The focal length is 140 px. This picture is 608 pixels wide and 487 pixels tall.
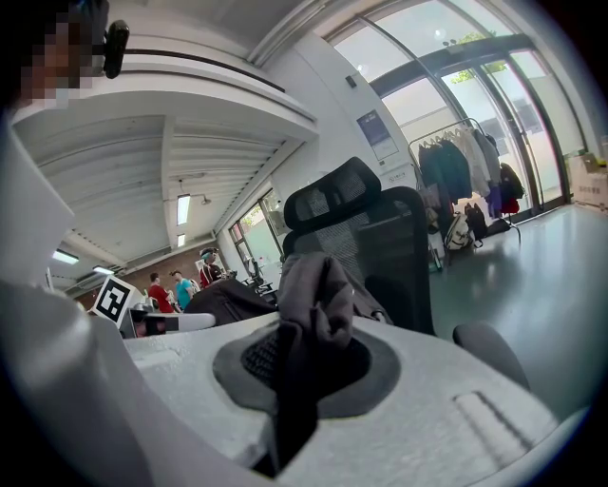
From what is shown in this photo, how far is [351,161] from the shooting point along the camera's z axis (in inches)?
16.50

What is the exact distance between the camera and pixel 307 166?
2.264 meters

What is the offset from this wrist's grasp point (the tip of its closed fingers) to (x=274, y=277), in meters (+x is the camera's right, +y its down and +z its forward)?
(-0.871, 0.966, 3.468)

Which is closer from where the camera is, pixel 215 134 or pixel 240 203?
pixel 215 134

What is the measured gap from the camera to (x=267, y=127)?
58.20 inches

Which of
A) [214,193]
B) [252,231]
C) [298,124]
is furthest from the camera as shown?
[252,231]

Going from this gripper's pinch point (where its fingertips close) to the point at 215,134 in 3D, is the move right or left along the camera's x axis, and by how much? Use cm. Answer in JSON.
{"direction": "left", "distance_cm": 118.4}

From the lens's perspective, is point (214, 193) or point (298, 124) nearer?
point (298, 124)

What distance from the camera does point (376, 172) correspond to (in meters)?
1.694

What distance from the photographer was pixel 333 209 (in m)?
0.491

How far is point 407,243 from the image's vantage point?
0.357 metres

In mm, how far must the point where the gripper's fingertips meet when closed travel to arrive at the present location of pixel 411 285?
398

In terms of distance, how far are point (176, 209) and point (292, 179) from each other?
2568 mm

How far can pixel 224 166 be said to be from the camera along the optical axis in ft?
7.098

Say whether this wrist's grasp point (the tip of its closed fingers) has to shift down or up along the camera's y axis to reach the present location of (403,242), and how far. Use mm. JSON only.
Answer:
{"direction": "up", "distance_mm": 41}

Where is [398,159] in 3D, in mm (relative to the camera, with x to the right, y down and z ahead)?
(1131, -982, 1493)

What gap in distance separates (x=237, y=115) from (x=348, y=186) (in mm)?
1520

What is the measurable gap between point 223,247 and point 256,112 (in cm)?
484.7

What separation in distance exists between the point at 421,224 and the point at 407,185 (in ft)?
5.412

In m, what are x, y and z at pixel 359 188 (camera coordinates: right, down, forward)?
(0.158, -0.150, 0.414)

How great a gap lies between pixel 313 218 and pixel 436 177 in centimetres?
168.9

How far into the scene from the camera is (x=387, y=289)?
39.2cm

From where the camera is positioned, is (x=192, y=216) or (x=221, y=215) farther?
(x=221, y=215)

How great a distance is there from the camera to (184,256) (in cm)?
406.8

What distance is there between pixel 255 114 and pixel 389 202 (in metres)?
1.668

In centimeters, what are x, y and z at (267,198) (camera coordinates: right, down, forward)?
(-101.9, -98.9, 345.2)

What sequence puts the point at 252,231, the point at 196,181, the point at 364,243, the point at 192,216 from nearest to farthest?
the point at 364,243
the point at 196,181
the point at 192,216
the point at 252,231
